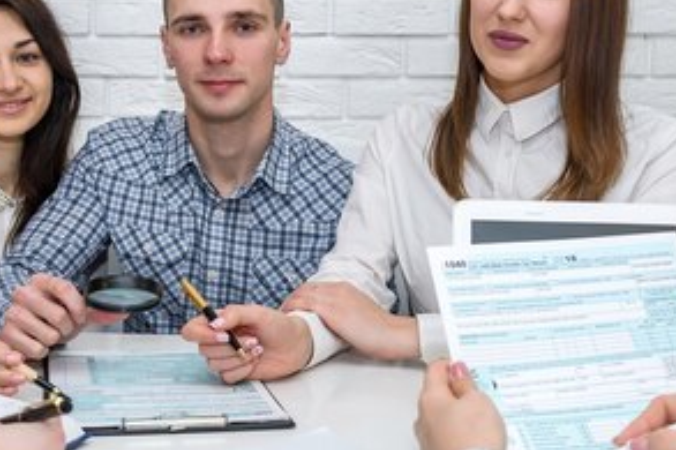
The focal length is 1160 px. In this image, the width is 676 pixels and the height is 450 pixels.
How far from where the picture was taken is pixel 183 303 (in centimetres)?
221

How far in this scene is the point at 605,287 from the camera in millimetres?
1228

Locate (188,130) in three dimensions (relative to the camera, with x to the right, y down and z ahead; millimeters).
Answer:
(-298, -188, 2288)

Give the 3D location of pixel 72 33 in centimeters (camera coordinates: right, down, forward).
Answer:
(-62, -45, 267)

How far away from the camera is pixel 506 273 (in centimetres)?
122

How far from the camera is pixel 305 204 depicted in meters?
2.28

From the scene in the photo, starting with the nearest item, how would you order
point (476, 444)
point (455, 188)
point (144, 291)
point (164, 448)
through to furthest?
point (476, 444) < point (164, 448) < point (144, 291) < point (455, 188)

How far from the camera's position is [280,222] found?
226 cm

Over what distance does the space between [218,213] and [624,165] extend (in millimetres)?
762

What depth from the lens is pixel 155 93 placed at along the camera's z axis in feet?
8.90

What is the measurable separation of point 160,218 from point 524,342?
1209 millimetres

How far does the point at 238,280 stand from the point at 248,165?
0.78ft

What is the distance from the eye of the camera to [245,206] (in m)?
2.26

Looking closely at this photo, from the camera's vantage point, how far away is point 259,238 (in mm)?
2257

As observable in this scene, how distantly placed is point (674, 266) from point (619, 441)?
10.8 inches

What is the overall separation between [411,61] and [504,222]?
1.36m

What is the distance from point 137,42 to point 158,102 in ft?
0.48

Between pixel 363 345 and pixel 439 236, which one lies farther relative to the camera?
pixel 439 236

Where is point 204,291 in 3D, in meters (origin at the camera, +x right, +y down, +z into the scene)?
(-0.27, 0.13, 2.27)

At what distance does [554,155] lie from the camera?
2029mm

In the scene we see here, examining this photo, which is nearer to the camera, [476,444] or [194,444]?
[476,444]

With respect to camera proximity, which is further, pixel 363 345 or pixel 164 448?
pixel 363 345

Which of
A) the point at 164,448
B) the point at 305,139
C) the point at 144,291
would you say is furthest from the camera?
the point at 305,139
